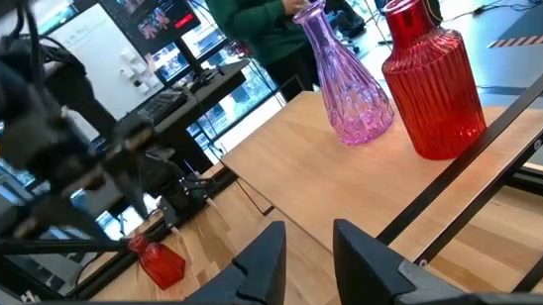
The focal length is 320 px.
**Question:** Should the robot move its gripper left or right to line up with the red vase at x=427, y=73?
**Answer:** right

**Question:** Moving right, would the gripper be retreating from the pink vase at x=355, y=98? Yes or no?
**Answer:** No

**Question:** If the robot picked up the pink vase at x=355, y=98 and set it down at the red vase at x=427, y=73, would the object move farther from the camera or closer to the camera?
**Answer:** closer

